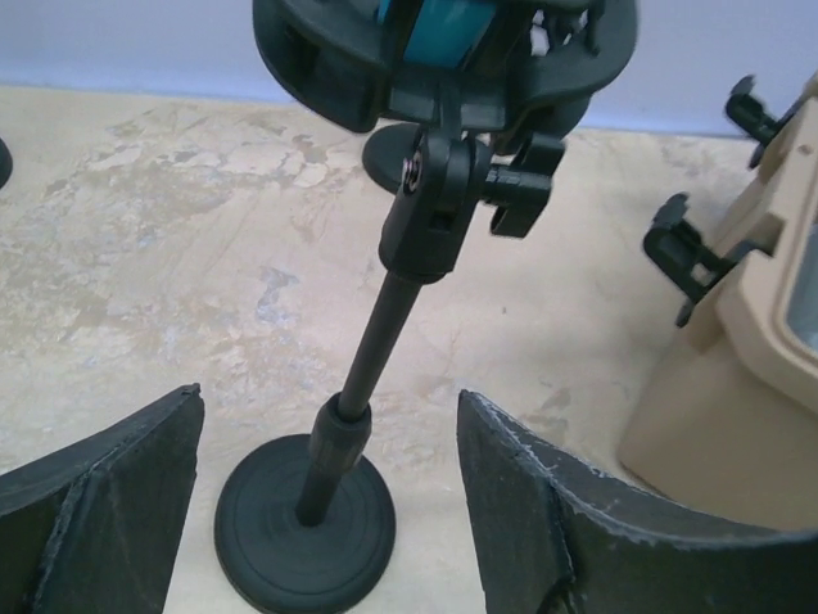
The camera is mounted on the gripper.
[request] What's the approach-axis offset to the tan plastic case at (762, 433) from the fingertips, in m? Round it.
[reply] 0.07 m ahead.
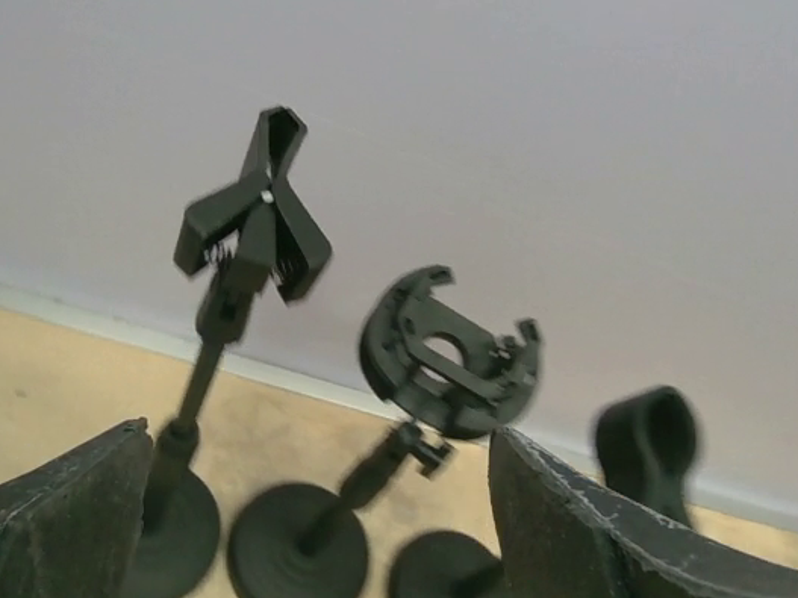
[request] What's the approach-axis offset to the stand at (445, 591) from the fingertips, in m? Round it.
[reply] 0.10 m ahead.
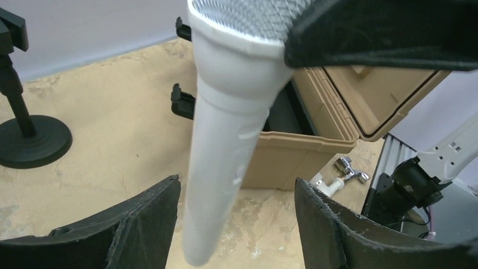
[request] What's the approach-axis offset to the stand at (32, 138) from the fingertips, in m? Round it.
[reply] 0.20 m ahead.
